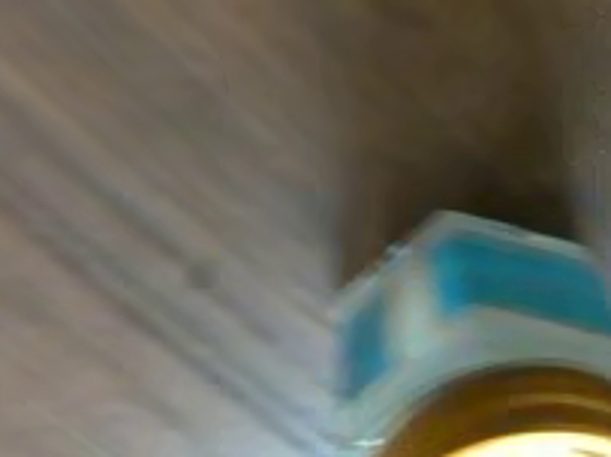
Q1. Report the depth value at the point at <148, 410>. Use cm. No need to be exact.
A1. around 16 centimeters

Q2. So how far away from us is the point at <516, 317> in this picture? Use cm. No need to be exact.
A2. around 12 centimeters

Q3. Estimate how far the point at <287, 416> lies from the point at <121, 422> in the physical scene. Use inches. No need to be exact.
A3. around 1 inch

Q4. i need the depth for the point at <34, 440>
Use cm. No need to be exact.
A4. around 16 centimeters

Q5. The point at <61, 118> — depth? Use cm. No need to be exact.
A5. around 14 centimeters

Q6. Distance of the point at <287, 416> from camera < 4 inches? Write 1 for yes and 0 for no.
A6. 0

